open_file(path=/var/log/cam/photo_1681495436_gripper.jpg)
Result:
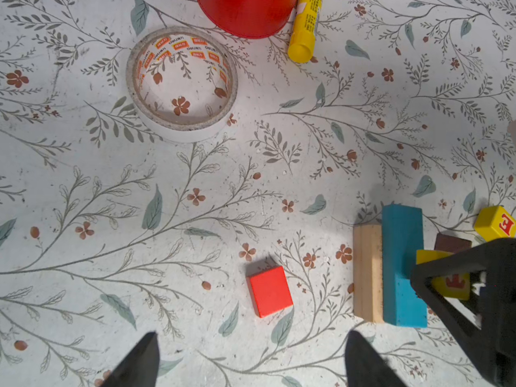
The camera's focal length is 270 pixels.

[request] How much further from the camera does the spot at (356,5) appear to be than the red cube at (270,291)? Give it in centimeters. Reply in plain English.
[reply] That's about 11 cm.
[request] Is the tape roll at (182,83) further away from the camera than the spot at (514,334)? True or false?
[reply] True.
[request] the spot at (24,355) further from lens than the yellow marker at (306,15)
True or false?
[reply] False.
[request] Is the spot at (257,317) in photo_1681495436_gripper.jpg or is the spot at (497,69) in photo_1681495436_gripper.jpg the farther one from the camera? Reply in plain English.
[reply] The spot at (497,69) in photo_1681495436_gripper.jpg is deeper.
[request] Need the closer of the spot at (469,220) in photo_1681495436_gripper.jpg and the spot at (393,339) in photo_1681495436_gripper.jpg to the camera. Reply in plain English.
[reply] The spot at (393,339) in photo_1681495436_gripper.jpg is the nearer one.
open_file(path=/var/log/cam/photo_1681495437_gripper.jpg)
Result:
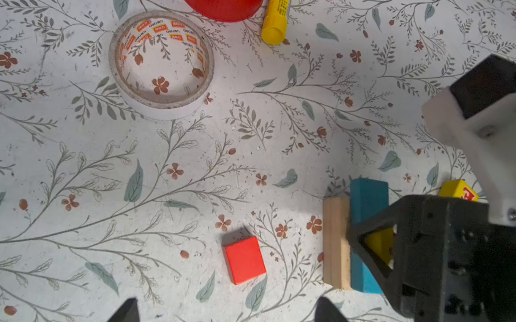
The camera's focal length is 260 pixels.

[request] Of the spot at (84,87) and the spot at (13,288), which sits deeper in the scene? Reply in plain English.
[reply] The spot at (84,87), it's more distant.
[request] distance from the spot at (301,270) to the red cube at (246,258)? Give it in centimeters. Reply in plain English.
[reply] I'd say 6 cm.
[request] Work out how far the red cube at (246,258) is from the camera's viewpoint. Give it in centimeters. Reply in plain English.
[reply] That's 22 cm.
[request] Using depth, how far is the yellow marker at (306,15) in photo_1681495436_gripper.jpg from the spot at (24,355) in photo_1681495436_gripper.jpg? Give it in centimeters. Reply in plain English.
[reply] approx 35 cm
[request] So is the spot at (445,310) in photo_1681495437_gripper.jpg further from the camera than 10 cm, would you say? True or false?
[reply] True.
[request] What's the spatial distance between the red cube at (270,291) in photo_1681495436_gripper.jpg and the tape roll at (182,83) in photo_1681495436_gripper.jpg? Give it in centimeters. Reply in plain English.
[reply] 19 cm
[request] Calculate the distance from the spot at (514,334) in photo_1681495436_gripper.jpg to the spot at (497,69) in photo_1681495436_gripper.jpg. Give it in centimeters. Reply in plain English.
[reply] Just about 38 cm.
